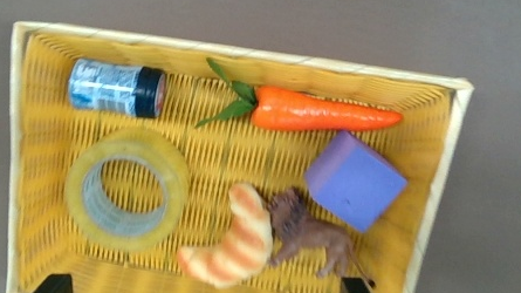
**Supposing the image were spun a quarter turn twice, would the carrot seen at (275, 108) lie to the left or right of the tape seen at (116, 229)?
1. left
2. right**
1

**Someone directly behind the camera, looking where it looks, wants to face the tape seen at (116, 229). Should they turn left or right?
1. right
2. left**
2

